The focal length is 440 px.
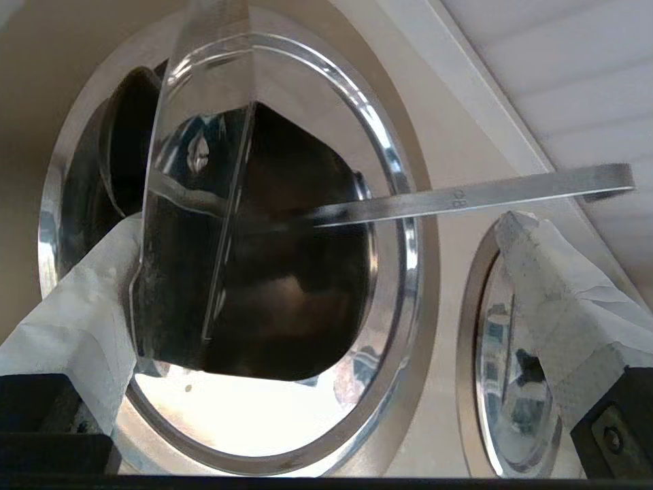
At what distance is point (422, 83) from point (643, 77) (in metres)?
0.18

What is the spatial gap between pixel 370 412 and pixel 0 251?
22.2 cm

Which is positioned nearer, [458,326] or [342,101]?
[342,101]

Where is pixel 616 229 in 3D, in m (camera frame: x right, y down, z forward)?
(0.396, -0.022, 0.634)

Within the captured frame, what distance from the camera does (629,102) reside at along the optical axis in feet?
1.35

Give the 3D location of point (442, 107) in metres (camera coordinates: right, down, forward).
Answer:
(0.098, -0.118, 0.387)

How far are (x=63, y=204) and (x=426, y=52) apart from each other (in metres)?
0.31

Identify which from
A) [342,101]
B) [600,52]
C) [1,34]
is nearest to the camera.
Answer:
[1,34]

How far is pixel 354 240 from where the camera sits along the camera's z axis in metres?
0.27

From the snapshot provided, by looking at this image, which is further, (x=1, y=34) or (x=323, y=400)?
(x=323, y=400)

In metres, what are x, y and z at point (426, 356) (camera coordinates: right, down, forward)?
(0.074, 0.083, 0.335)

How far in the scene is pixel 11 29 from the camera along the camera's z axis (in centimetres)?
15.0

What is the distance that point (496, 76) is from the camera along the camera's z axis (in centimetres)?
41.4

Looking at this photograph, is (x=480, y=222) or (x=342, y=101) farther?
(x=480, y=222)

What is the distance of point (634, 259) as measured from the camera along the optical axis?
2.346 ft

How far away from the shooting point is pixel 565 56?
378 millimetres

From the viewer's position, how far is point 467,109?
1.380ft

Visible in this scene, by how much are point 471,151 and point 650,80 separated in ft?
0.48

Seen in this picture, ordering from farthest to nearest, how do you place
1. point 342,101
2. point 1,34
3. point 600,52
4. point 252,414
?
point 600,52 → point 342,101 → point 252,414 → point 1,34

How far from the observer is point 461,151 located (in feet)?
1.34

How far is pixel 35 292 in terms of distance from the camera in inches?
5.78

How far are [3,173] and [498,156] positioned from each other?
441 mm
